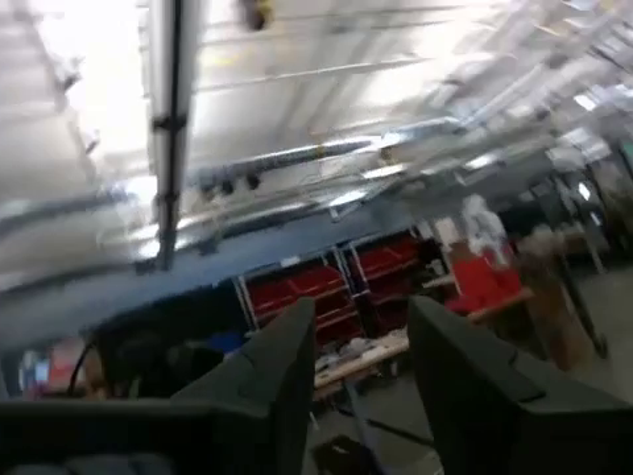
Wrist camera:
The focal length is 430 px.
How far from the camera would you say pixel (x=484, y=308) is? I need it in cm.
About 295.1 cm.
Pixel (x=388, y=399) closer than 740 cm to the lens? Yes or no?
Yes.
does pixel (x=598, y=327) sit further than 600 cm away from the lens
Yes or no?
No.
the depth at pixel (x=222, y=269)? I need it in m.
About 4.236 m.
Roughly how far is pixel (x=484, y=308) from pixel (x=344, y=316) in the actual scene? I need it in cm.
About 171.1 cm.
